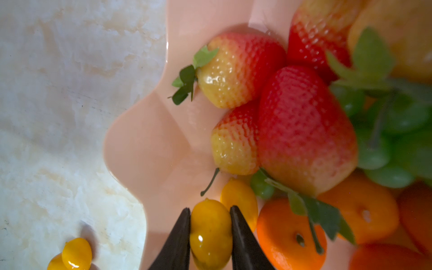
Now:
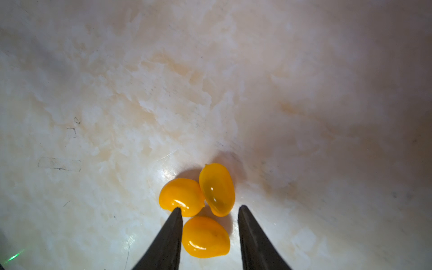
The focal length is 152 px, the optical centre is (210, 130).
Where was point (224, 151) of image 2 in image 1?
[85, 226]
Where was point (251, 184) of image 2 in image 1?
[103, 245]
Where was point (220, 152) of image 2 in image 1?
[83, 226]
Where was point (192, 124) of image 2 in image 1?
[66, 211]
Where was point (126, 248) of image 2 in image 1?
out of view
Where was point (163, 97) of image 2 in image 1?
[49, 197]
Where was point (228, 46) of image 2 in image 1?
[73, 158]
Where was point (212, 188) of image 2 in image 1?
[67, 258]
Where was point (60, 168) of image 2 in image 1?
out of view
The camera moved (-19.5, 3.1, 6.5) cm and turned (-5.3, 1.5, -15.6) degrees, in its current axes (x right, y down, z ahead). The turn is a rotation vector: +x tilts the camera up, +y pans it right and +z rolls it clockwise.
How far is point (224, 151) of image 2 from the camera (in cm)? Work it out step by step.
Same point in image 1: (85, 226)
Lens distortion: small, but non-square pixels can throw off triangulation
Depth by eye ≈ 12.7 cm
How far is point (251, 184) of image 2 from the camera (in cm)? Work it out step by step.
Same point in image 1: (103, 245)
Lens distortion: small, but non-square pixels can throw off triangulation
Depth by eye ≈ 12.2 cm
